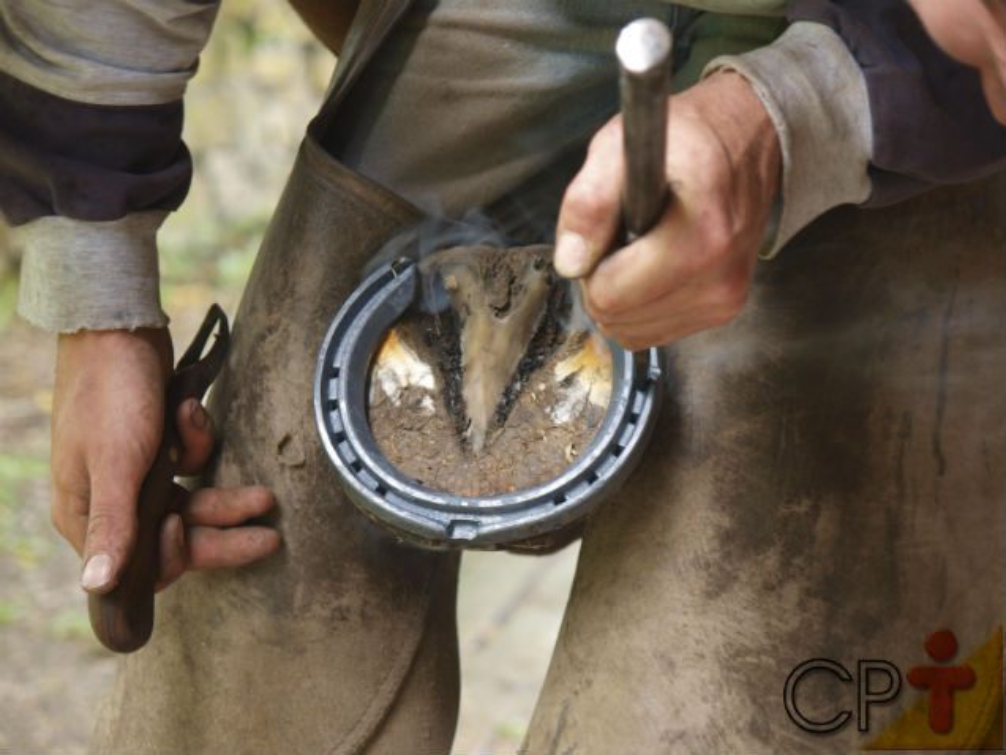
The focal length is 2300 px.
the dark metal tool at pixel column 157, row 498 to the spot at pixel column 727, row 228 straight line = 30.8cm.
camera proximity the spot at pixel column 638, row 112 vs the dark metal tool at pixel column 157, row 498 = The spot at pixel column 638, row 112.
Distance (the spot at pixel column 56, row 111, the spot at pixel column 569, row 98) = 21.5cm.
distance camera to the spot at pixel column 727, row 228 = 78.5cm.
